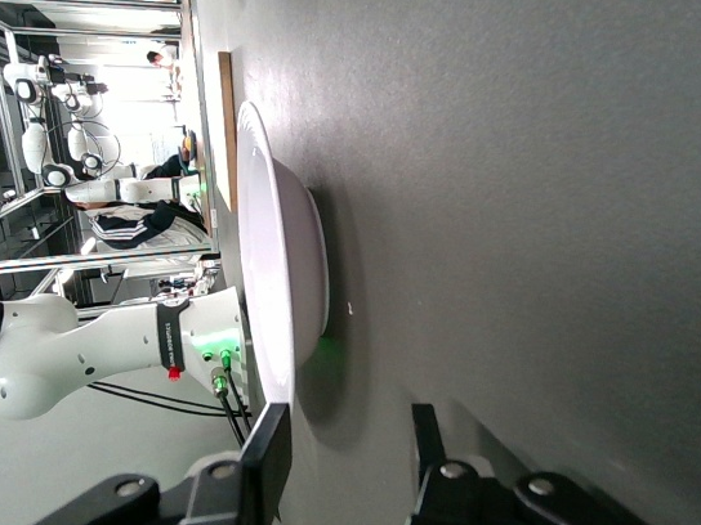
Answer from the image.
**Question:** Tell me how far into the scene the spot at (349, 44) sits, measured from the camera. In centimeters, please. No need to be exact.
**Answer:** That's 23cm.

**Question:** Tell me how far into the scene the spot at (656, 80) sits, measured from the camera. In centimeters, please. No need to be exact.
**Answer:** That's 8cm.

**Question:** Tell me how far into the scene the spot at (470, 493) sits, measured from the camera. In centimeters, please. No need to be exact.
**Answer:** That's 11cm.

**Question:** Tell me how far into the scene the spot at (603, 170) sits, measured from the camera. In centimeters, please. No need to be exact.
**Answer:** That's 10cm.

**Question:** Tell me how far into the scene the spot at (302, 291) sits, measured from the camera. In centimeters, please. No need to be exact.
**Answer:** That's 27cm.

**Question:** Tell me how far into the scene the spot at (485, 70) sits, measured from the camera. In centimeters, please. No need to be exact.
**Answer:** That's 13cm.

